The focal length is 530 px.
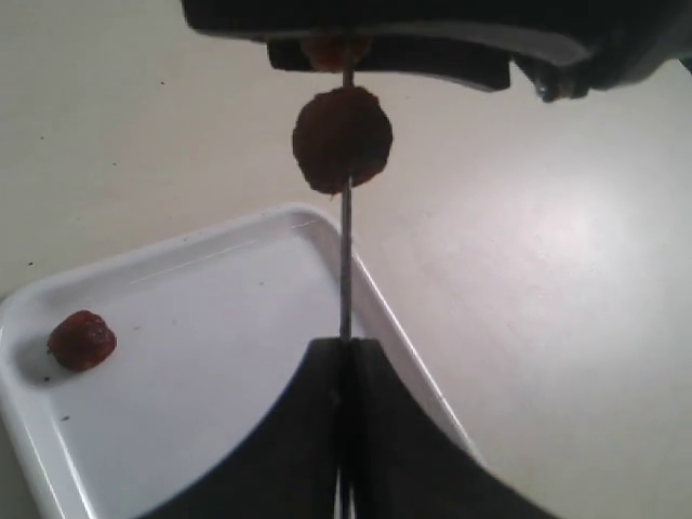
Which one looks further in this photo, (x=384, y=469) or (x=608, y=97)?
(x=608, y=97)

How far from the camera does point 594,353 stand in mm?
401

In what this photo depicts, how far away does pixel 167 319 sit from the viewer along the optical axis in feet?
0.90

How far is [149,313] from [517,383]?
0.24 meters

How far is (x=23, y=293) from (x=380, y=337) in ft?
0.62

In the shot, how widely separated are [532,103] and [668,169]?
188mm

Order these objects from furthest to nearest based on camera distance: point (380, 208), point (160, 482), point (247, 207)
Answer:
point (380, 208)
point (247, 207)
point (160, 482)

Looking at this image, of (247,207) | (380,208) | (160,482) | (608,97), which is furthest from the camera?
(608,97)

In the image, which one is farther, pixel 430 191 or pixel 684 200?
pixel 684 200

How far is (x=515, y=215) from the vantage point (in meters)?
0.44

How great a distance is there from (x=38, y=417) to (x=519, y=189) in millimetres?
381

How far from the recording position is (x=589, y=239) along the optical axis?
1.534 ft

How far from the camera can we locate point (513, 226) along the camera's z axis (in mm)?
431

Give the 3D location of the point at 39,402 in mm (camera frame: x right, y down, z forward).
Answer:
(-131, 72, 231)

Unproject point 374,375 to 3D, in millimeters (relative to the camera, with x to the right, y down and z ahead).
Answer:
(6, 26, 97)

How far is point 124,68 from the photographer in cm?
34.0

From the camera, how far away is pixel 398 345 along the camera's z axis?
0.32 m

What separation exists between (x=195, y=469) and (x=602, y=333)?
0.32 metres

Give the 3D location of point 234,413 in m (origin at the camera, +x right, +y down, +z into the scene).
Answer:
(-0.054, 0.089, 0.265)

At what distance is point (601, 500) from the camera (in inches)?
13.40

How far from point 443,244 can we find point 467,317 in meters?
0.06

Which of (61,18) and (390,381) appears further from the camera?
(61,18)

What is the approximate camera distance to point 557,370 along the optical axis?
377 millimetres
